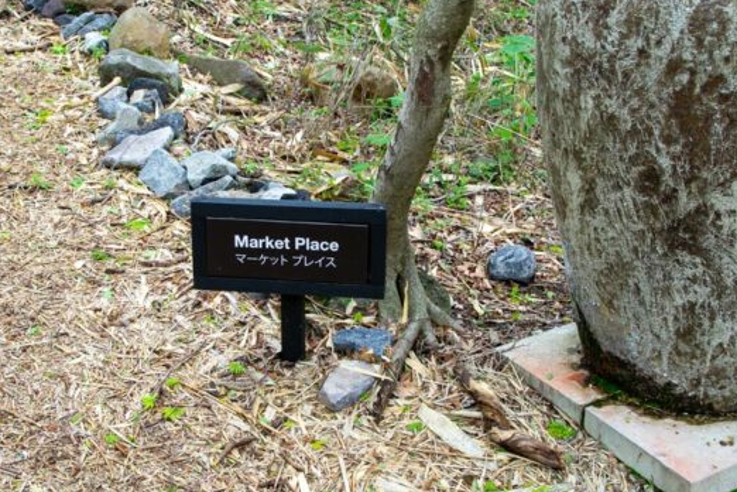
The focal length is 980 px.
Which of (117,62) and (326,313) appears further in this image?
(117,62)

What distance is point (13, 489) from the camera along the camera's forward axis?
2210mm

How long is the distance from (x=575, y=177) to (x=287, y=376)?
3.03 ft

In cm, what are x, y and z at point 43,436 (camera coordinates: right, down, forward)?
(-80, 47, 237)

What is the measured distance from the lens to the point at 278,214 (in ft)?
8.02

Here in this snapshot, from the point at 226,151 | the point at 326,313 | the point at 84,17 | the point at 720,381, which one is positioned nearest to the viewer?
the point at 720,381

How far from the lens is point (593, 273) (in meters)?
2.42

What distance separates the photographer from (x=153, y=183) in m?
3.42

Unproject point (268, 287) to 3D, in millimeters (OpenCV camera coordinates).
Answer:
(-256, 107, 2505)

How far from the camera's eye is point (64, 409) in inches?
97.0

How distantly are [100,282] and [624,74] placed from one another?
168 centimetres

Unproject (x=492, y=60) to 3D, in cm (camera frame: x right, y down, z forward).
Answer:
(60, -91, 486)

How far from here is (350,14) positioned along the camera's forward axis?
198 inches

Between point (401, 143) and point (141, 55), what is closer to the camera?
point (401, 143)

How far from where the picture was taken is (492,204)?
373 cm

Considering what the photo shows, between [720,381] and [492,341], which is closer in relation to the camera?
[720,381]

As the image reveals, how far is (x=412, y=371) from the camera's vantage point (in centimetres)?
269

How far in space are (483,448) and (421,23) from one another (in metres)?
1.10

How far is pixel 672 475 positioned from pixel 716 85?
34.9 inches

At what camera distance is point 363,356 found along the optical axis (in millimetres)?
2693

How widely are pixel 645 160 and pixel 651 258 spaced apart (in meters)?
0.25

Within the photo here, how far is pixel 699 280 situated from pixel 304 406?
1.01 m

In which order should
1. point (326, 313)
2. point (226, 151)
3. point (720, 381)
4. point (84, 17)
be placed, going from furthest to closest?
point (84, 17) → point (226, 151) → point (326, 313) → point (720, 381)
